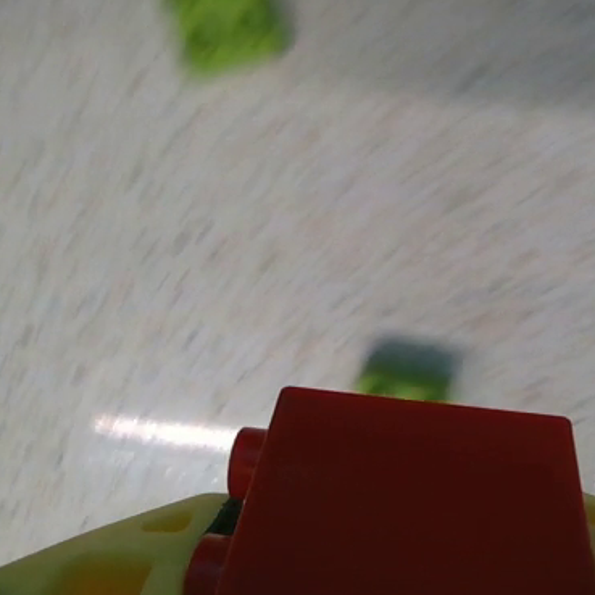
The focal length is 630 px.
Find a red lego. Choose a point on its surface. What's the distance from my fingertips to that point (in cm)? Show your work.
Where the fingertips would meet: pixel (384, 524), depth ≈ 9.3 cm
Red lego: pixel (410, 534), depth ≈ 6.4 cm
Ahead = object depth - fingertip depth = 6.4 - 9.3 = -2.9 cm
Right of the fingertips ≈ 0.2 cm
Down from the fingertips ≈ -1.0 cm
Straight-line distance = √(ahead² + right² + down²) = √((-2.9)² + 0.2² + (-1.0)²) = 3.1 cm
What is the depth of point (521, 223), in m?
0.20
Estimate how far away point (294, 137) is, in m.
0.20
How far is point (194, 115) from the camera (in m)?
0.20
